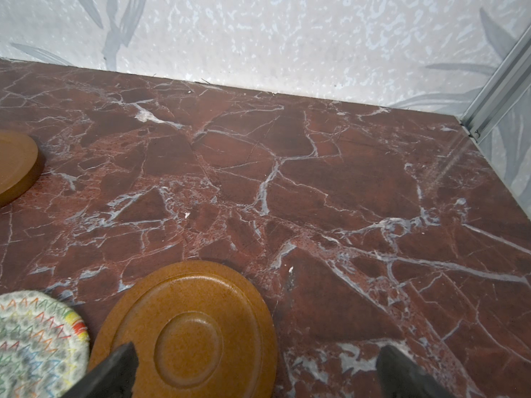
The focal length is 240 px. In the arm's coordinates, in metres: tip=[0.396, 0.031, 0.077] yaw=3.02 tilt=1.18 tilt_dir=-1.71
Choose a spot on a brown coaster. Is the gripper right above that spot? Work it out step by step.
Brown coaster: at (193, 346)
Going straight down, the gripper lands at: (244, 382)
Error right in the image ≈ -0.032 m
Error up in the image ≈ 0.018 m
Image right, in the arm's axes = (cos(yaw), sin(yaw)) = (cos(3.02), sin(3.02)) = (-0.993, 0.121)
Image up, in the arm's axes = (-sin(yaw), cos(yaw)) = (-0.121, -0.993)
Move = error right × image right + error up × image up = -0.032 × (-0.993, 0.121) + 0.018 × (-0.121, -0.993) = (0.030, -0.022) m
Goal = tip + move = (0.396, 0.031) + (0.030, -0.022) = (0.426, 0.009) m
Length of the move = √(0.030² + (-0.022)²) = 0.037 m
Lined up (within 0.02 m)? 0.037 ≥ 0.02, so no
